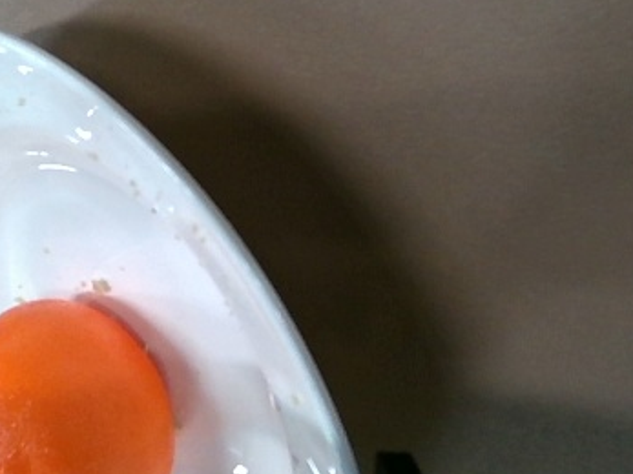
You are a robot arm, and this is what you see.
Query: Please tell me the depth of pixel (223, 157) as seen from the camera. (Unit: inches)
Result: I'd estimate 6.7 in.
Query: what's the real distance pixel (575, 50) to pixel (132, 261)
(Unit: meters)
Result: Best guess: 0.117 m.
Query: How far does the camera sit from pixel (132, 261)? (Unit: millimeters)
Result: It's roughly 183 mm from the lens.
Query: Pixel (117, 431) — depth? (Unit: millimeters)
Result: Looks like 177 mm.
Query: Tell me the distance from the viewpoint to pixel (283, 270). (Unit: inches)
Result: About 6.9 in.
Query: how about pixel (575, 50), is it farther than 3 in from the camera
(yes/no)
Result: yes
